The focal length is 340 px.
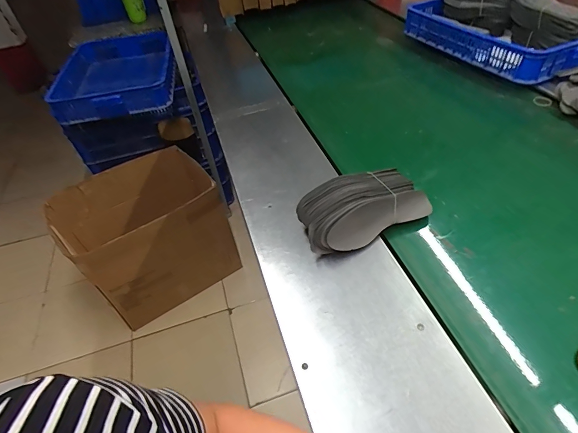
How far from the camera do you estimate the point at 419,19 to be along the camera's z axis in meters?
1.354

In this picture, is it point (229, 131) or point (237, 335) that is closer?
point (229, 131)

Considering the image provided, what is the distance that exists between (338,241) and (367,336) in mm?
172

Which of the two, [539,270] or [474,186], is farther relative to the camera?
[474,186]

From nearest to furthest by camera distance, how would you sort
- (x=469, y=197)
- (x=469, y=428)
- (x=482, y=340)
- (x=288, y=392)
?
(x=469, y=428) < (x=482, y=340) < (x=469, y=197) < (x=288, y=392)

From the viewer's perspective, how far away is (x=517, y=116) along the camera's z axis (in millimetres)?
949

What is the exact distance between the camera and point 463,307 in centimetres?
58.8

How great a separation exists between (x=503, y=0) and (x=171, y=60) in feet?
4.366

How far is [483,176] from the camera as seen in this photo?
81.5cm

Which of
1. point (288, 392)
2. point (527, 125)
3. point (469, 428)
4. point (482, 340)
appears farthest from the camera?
point (288, 392)

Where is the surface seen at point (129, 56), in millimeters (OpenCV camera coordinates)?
(-805, -808, 1733)

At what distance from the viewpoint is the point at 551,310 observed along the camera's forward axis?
1.876ft

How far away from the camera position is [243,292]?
148.9 centimetres

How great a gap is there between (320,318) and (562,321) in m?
0.391

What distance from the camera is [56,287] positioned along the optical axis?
1.638m

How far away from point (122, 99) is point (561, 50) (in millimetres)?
1436

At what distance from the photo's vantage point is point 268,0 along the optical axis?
1785 mm

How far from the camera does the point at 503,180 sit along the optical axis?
0.803 metres

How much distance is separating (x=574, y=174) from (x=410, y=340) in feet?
1.988

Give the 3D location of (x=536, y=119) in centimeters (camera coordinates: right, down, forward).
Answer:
(67.2, -26.5, 93.4)

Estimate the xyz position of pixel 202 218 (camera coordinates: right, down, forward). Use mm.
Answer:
(-320, 7, 1274)

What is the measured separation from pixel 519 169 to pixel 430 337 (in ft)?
1.717

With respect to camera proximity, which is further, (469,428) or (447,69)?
(447,69)
